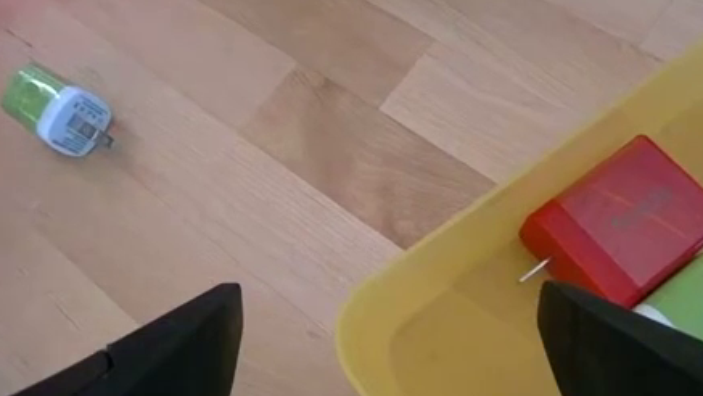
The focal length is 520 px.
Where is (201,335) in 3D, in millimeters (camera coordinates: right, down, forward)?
(-24, 22, 83)

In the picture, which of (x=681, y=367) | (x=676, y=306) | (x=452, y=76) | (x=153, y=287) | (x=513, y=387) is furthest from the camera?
(x=452, y=76)

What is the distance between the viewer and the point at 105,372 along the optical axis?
66mm

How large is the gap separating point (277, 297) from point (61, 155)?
0.132 metres

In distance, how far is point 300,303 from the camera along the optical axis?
21.5cm

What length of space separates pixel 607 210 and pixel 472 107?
0.080 meters

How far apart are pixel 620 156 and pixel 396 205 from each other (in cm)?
8.8

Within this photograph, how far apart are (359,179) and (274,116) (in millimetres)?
53

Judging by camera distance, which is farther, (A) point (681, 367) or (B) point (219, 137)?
(B) point (219, 137)

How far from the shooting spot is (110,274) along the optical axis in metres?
0.229

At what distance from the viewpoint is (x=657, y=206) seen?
0.185m

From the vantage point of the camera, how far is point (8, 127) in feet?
0.867

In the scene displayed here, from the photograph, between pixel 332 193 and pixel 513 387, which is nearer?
pixel 513 387

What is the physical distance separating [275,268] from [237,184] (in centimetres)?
4.4

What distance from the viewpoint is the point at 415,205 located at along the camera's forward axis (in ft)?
0.740

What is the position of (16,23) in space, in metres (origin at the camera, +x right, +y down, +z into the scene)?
(-0.184, -0.096, 0.289)

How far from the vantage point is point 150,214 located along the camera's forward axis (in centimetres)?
23.8

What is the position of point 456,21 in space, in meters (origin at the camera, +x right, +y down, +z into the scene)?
(0.051, -0.085, 0.258)

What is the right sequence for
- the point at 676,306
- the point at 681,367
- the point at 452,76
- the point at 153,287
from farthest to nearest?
the point at 452,76 → the point at 153,287 → the point at 676,306 → the point at 681,367

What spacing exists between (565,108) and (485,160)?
0.144 feet

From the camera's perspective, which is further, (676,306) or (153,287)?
(153,287)

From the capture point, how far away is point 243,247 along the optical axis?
22.7 centimetres

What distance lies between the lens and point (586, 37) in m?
0.246
